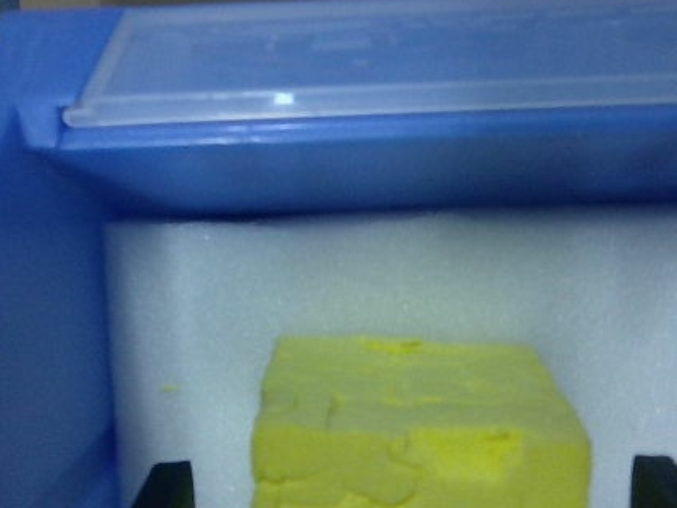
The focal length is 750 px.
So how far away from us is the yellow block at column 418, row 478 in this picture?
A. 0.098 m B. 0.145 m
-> B
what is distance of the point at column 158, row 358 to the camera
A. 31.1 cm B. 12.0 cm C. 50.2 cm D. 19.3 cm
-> D
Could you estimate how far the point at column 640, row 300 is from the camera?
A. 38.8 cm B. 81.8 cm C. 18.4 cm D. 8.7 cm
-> C
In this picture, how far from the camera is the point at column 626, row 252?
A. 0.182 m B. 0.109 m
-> A
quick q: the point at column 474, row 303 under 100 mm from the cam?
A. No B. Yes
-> A
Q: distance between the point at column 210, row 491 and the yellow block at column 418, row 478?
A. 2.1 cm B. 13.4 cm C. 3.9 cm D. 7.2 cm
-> D
